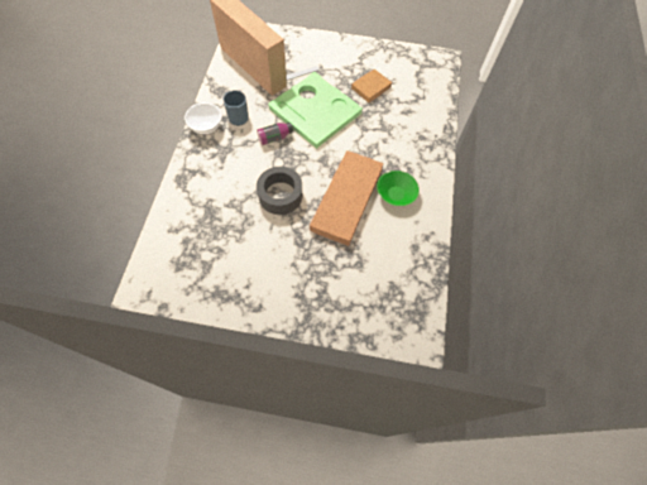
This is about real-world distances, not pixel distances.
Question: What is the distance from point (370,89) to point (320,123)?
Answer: 19.1 centimeters

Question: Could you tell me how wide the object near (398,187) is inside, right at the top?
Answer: 10.2 centimeters

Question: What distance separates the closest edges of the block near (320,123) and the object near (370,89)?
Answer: 4.0 centimeters

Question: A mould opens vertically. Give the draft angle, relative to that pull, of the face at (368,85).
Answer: 90 degrees

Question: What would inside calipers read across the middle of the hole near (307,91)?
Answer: 5.2 centimeters

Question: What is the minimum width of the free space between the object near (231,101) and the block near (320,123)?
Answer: 5.8 centimeters

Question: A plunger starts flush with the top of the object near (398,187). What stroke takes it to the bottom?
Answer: 2.6 centimeters

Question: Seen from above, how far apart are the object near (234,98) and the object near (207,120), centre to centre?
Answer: 9.1 centimeters

